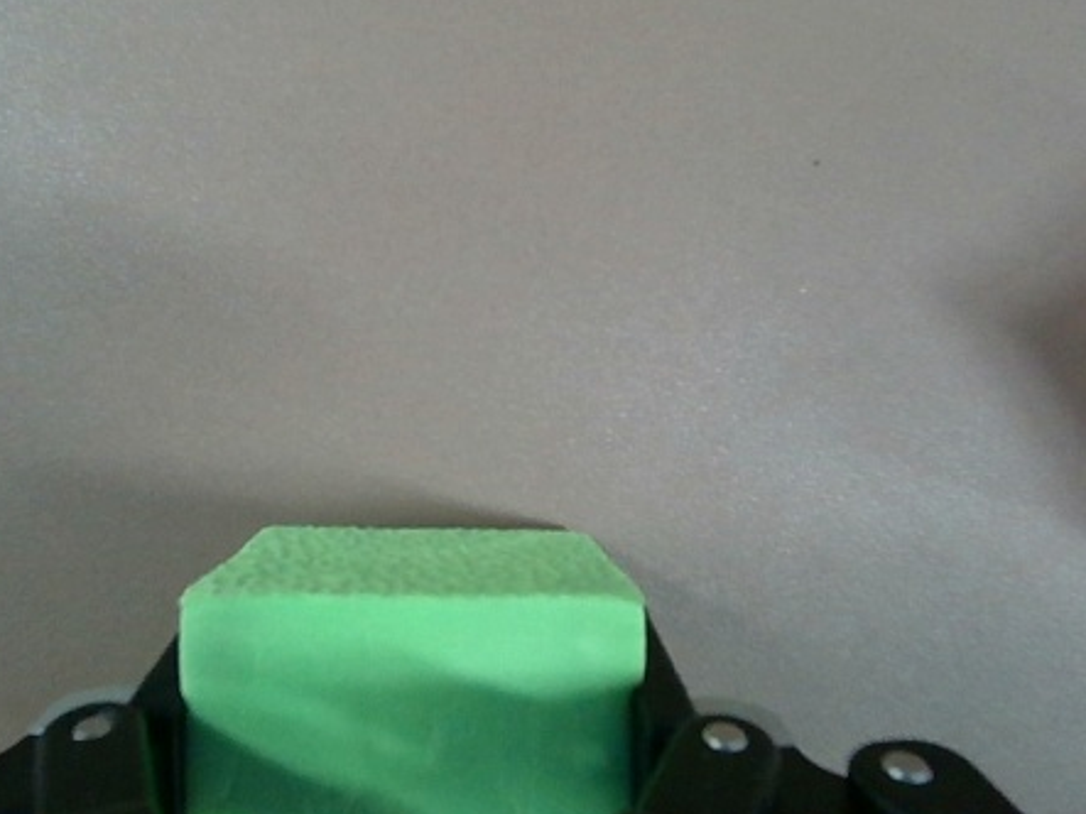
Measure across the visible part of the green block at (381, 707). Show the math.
Physical span ≈ 5.5 cm
Opposite edges: (189, 707), (626, 707)
Span in the image = 626 − 189 = 437 px
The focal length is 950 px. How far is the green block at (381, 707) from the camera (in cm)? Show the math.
Depth = focal length × physical span / span in the image = 950 × 5.5 / 437 = 12.0 cm
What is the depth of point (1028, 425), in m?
0.197
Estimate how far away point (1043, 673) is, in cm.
19.3
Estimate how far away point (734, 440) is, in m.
0.189
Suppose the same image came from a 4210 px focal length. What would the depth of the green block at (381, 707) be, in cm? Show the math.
Depth = focal length × physical span / span in the image = 4210 × 5.5 / 437 = 53.0 cm
